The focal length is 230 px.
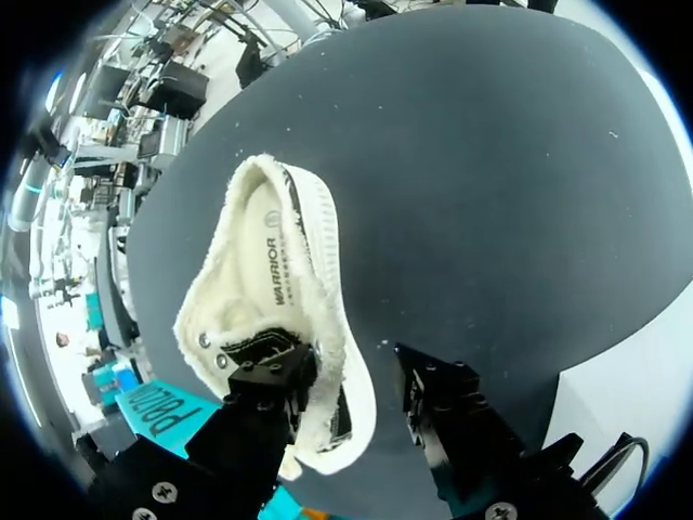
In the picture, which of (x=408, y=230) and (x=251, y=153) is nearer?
(x=408, y=230)

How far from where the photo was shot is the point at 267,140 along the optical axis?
0.187m

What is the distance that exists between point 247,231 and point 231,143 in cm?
14.5

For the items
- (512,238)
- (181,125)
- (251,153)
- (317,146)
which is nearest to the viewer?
(512,238)

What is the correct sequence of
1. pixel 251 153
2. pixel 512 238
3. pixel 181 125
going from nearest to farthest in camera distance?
pixel 512 238, pixel 251 153, pixel 181 125

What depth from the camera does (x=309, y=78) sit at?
0.169m

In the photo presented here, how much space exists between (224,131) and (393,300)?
267 mm

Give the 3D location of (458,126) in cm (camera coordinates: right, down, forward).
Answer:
(7.8, -10.3, 13.2)

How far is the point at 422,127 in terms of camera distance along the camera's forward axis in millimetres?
142

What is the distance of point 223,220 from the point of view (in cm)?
14.5

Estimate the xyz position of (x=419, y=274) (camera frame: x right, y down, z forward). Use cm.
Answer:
(4.6, 0.6, 15.3)

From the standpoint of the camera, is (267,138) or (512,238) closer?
(512,238)

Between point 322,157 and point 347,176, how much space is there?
29 mm

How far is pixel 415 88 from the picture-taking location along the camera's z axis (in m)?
0.139

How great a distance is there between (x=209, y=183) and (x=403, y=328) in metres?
0.258

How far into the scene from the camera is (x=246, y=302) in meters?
0.131

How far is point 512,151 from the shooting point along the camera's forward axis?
120mm

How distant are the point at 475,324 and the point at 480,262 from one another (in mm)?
43

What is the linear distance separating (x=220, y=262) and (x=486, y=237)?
177 millimetres

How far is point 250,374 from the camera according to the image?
0.237 ft

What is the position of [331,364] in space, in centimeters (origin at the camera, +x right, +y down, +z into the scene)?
(-1.0, 5.0, 10.9)

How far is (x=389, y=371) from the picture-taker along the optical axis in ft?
0.540

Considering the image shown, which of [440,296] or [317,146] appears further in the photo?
[317,146]
